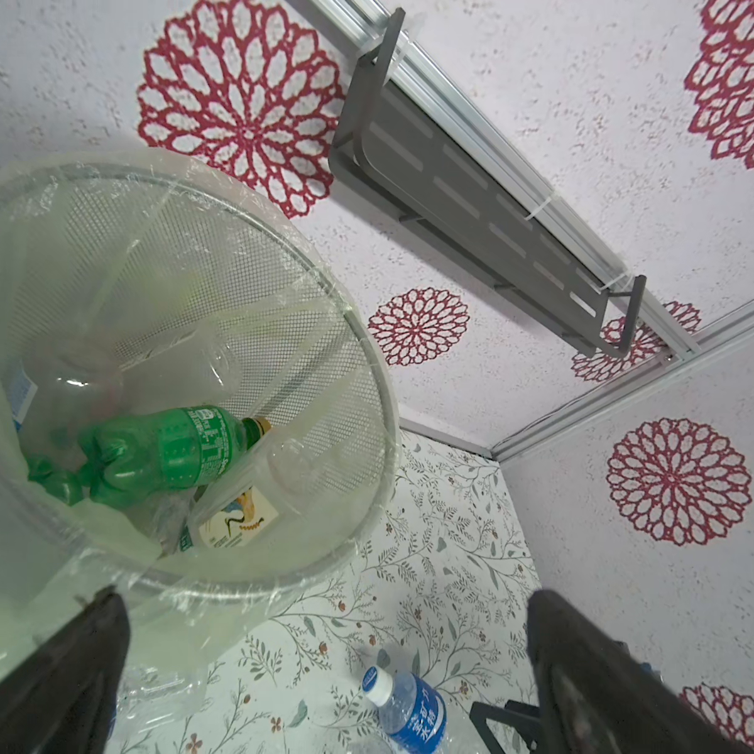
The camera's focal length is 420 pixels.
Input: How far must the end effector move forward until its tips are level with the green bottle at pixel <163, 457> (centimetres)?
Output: The green bottle at pixel <163, 457> is 18.5cm ahead.
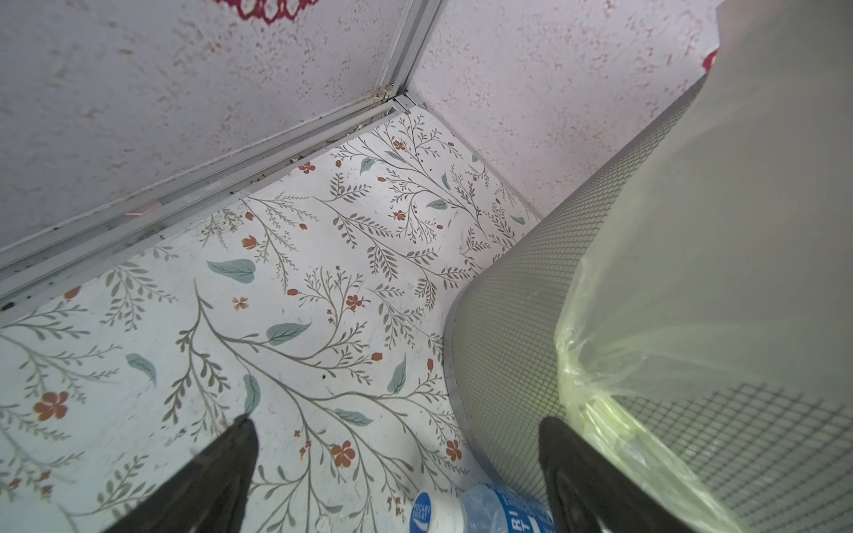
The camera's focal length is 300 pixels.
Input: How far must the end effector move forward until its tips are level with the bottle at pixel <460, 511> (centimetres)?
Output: The bottle at pixel <460, 511> is 3.4cm ahead.
